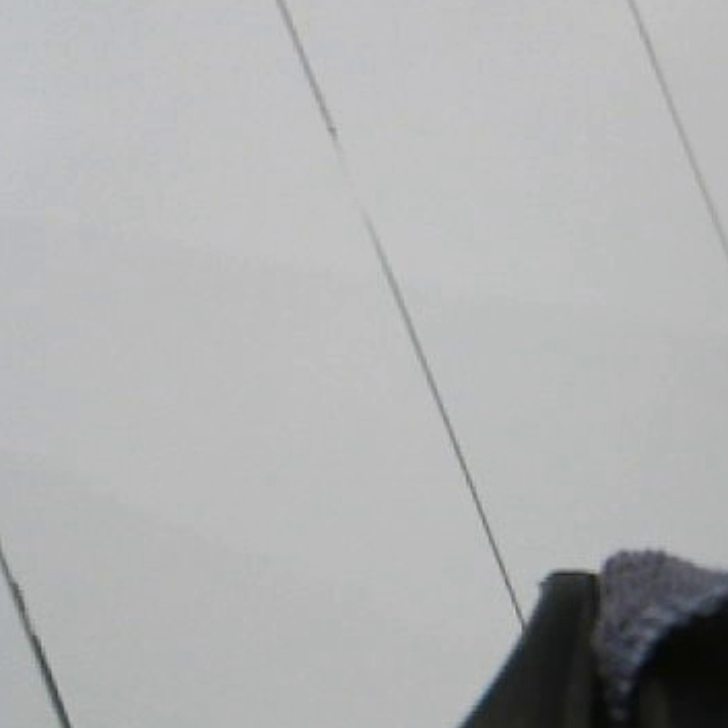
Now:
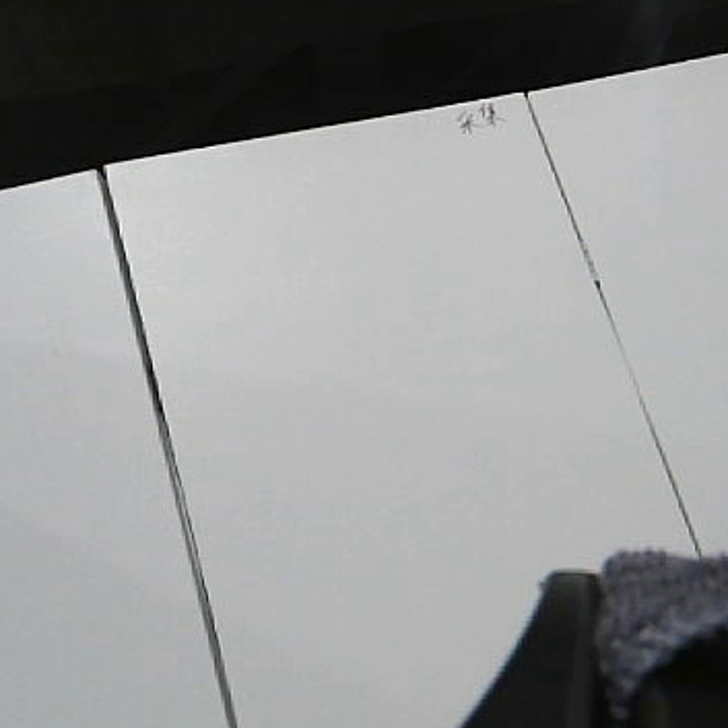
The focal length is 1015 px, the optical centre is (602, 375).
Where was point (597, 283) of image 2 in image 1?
[332, 132]
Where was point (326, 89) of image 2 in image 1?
out of view
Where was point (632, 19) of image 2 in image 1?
out of view
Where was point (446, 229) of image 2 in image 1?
[176, 69]
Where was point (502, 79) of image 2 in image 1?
out of view
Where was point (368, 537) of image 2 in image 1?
[111, 370]
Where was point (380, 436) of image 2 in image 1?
[118, 275]
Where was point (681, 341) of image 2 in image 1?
[413, 189]
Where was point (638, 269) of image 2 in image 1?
[372, 117]
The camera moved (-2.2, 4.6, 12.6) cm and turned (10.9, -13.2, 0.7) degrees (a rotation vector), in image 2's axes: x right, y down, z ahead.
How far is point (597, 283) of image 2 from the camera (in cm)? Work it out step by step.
In image 1: (332, 132)
Lens distortion: small
With the camera's turn undone = (332, 132) rotated by (-10.9, 13.2, -0.7) degrees = (575, 337)
Disparity in y = 337 - 283 = 54 px
Pixels from centre = 337 - 375 = -38 px
Depth = (focal length * move down - pixels from centre * move ahead) / disparity = (1015 * 4.6 - (-38) * 12.6) / 54 = (4669 - (-478.8)) / 54 = 5147.8 / 54 = 95.3 cm
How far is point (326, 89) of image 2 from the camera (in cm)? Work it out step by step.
In image 1: out of view, so can't triangulate
Depth by eye: about 259.8 cm
